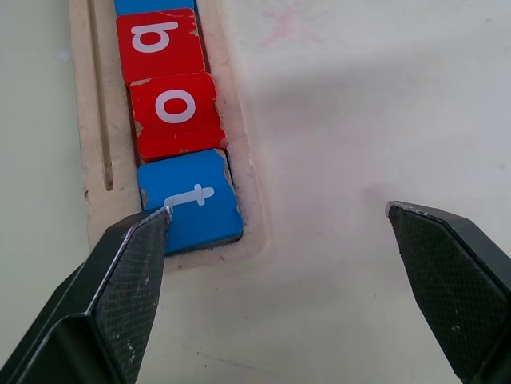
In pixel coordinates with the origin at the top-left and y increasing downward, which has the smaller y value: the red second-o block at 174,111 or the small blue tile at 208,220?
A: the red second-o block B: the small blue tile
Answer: A
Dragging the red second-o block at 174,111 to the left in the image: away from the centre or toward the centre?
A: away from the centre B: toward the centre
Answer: A
